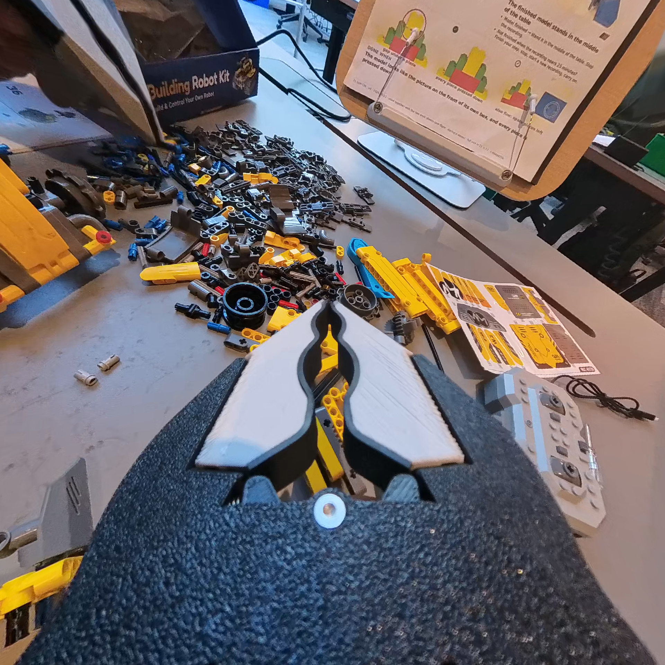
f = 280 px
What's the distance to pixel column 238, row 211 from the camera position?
~27 cm
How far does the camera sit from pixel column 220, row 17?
~33 cm
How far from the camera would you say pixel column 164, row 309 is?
~20 cm
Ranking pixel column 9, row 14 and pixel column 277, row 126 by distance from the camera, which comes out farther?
pixel column 277, row 126
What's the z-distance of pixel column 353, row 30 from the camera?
~35 cm
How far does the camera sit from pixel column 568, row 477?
~17 cm
